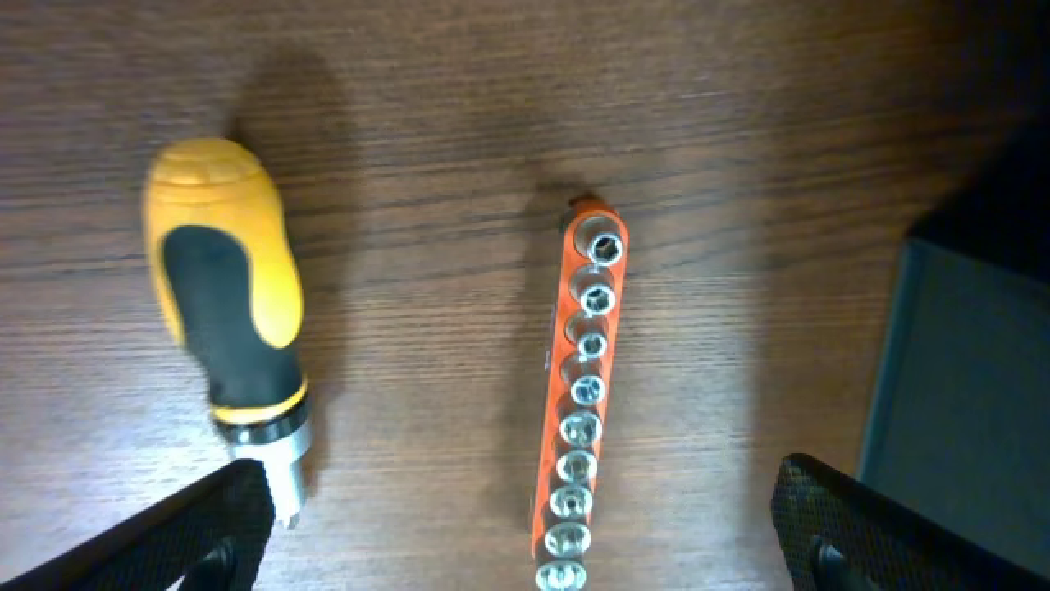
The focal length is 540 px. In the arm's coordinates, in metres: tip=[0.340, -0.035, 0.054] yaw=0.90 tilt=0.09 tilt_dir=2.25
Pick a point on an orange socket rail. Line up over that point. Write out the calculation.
Orange socket rail: at (584, 327)
Where the gripper would land: (519, 334)
Offset right in the picture ≈ 0.017 m
Offset up in the picture ≈ 0.009 m
Picture right, in the arm's axes = (cos(yaw), sin(yaw)) = (cos(0.90), sin(0.90)) = (0.622, 0.783)
Picture up, in the arm's axes = (-sin(yaw), cos(yaw)) = (-0.783, 0.622)
Move = offset right * picture right + offset up * picture up = 0.017 * (0.622, 0.783) + 0.009 * (-0.783, 0.622) = (0.004, 0.019) m
Goal = tip + move = (0.340, -0.035) + (0.004, 0.019) = (0.344, -0.016) m
Length of the move = sqrt(0.004^2 + 0.019^2) = 0.019 m
Lined up already (within 0.02 m)? 0.019 < 0.02, so yes
